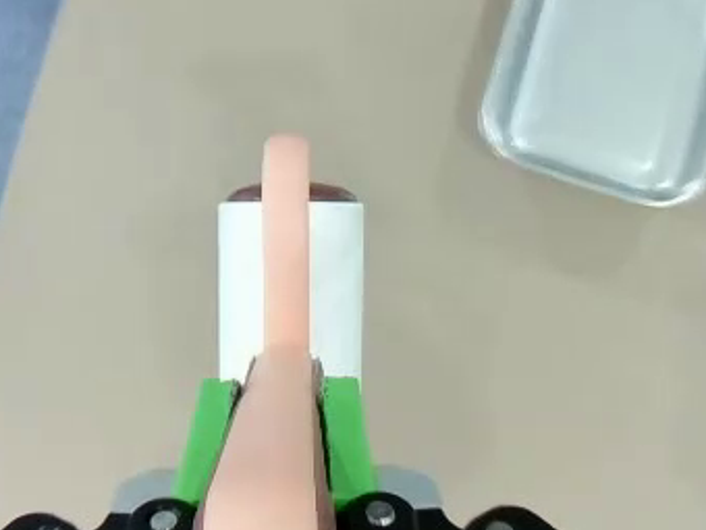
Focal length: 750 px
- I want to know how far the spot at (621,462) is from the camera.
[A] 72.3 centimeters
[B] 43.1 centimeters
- B
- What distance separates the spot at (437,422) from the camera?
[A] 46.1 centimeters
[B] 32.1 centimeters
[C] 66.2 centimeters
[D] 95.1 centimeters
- A
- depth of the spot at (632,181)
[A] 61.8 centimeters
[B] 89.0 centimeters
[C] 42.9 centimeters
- C
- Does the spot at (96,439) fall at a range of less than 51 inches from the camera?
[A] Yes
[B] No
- A
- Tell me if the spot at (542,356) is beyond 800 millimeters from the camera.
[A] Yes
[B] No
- B
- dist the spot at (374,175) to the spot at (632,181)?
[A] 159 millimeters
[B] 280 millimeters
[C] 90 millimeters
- A
